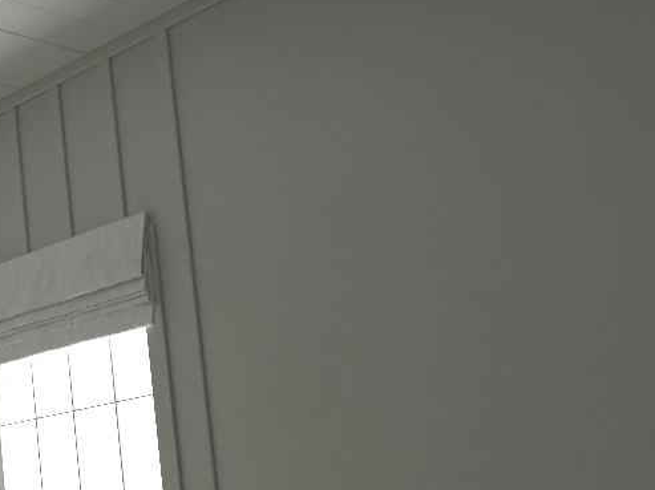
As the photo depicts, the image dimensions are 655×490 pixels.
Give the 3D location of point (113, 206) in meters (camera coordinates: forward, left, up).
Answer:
(3.86, 0.70, 0.13)

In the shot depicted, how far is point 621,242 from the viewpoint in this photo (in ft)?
9.29

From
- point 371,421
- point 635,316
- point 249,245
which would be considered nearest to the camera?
point 635,316

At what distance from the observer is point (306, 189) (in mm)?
3398

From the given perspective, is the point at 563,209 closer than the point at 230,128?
Yes

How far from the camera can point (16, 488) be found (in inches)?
163

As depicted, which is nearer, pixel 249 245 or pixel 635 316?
pixel 635 316

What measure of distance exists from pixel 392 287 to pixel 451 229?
0.74 ft

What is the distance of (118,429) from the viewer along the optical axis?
151 inches

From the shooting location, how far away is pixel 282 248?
135 inches

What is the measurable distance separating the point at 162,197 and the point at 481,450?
1.36 m

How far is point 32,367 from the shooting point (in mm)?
4133

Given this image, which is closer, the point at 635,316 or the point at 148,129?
the point at 635,316

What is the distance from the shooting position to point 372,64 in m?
3.30

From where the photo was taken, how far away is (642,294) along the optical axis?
279 centimetres

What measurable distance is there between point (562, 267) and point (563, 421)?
37cm

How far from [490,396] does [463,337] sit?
0.55 feet

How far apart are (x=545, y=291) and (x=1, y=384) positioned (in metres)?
2.20

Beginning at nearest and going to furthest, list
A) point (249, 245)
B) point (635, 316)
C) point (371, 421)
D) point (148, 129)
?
point (635, 316) < point (371, 421) < point (249, 245) < point (148, 129)

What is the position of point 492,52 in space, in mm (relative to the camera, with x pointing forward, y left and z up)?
(3086, -402, 475)

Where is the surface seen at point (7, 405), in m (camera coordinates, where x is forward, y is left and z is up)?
(4.20, 1.18, -0.59)

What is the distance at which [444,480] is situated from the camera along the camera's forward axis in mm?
3034

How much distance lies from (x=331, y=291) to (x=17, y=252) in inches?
55.9
